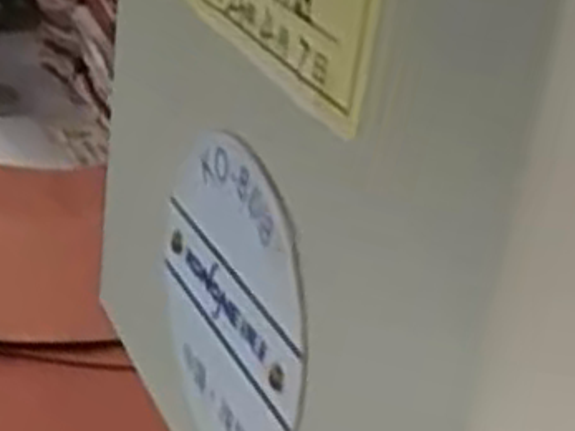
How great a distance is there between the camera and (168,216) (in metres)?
0.194

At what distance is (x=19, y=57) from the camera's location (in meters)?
0.965

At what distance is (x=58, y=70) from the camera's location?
0.900 meters

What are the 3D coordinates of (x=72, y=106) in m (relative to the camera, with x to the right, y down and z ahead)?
(-0.168, -0.085, 0.881)

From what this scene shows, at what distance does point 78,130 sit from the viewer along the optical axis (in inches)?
33.37

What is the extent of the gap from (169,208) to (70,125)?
0.690m

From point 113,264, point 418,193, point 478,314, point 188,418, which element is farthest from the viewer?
point 113,264

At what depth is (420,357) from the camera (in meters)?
0.168

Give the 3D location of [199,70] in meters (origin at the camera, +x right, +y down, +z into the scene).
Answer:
(-0.013, -0.022, 0.175)

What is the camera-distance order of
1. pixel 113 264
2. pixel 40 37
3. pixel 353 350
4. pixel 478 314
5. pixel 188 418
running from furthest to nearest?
1. pixel 40 37
2. pixel 113 264
3. pixel 188 418
4. pixel 353 350
5. pixel 478 314

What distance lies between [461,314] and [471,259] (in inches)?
0.65

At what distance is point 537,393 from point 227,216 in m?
0.050

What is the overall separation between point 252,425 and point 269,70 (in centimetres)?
5.2

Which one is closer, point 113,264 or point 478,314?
point 478,314

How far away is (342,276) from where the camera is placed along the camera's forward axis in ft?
0.525

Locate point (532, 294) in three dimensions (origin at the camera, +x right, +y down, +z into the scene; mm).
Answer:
(30, 10, 144)

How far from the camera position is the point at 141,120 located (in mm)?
198

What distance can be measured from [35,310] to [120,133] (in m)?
0.296

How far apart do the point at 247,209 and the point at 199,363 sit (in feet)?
0.114

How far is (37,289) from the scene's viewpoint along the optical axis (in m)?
0.510

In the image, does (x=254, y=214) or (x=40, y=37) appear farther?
(x=40, y=37)

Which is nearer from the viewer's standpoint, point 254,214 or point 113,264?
point 254,214

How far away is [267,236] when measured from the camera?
0.519 ft
